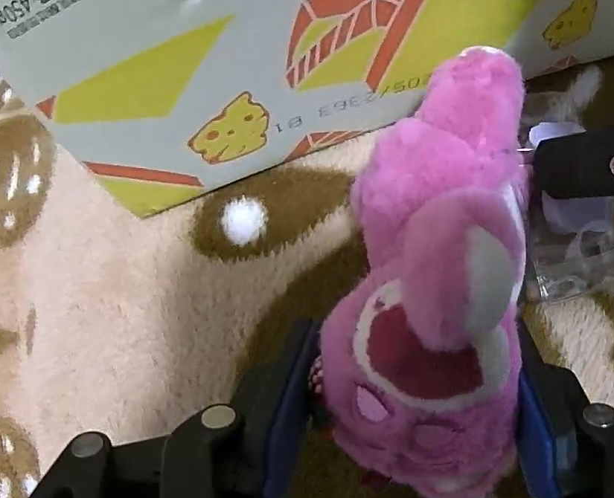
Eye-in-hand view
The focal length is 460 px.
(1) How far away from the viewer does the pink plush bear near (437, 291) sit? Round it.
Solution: 8cm
